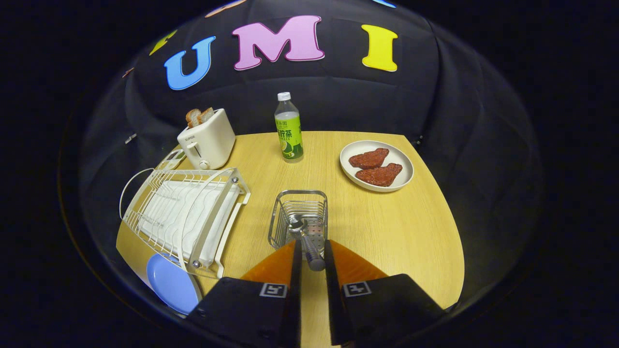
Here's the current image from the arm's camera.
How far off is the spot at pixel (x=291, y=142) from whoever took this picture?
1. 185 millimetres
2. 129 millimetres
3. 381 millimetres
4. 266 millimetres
3. 381 millimetres
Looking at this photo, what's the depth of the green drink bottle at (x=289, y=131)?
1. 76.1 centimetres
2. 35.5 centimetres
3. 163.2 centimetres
2. 35.5 centimetres
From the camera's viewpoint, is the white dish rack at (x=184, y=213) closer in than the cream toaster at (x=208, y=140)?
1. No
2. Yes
2. Yes
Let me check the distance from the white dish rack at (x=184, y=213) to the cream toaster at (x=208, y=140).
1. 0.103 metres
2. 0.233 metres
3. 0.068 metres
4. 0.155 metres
2. 0.233 metres
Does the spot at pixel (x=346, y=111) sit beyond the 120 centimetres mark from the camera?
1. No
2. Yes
1. No
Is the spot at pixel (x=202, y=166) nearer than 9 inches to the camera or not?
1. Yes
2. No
2. No
